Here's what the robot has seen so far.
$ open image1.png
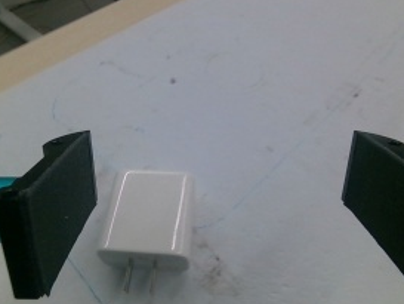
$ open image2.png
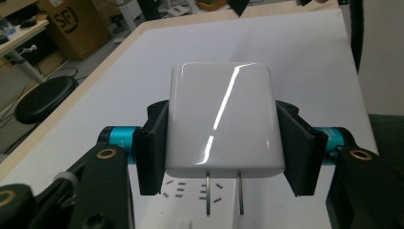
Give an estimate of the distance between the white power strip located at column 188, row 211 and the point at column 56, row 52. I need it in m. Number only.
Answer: 3.052
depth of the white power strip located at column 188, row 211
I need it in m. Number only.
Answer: 0.195
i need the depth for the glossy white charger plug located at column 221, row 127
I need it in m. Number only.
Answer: 0.093
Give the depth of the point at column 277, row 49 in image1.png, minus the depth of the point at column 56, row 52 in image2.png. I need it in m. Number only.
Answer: -2.226
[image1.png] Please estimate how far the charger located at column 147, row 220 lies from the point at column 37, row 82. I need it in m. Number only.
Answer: 0.183
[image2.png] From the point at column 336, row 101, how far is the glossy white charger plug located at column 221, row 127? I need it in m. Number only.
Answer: 0.253
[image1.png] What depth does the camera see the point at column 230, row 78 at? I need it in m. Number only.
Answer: 0.275
